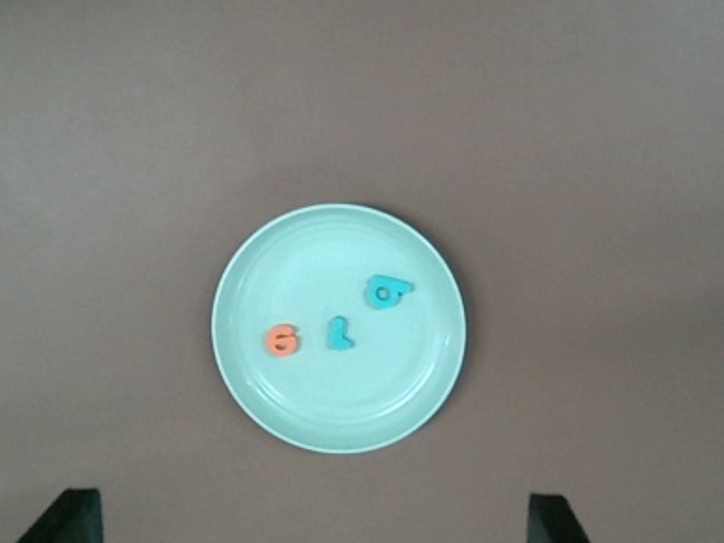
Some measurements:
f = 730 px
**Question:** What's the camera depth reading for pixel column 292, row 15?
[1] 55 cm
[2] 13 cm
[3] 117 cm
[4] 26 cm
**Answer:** [1]

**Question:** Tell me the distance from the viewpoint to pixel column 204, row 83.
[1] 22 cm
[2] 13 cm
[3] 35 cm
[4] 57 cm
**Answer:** [4]

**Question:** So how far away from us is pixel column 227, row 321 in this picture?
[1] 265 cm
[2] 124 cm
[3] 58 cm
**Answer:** [3]

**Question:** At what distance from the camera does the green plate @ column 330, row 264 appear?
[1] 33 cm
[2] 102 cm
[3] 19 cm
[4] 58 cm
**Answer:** [4]

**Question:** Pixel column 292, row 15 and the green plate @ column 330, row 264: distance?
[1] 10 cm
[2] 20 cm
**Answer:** [2]

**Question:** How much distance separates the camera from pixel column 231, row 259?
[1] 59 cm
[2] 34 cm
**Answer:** [1]

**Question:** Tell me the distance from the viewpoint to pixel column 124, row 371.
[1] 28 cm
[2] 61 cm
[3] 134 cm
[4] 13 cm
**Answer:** [2]

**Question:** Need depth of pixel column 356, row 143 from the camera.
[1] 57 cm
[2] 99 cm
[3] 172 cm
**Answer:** [1]

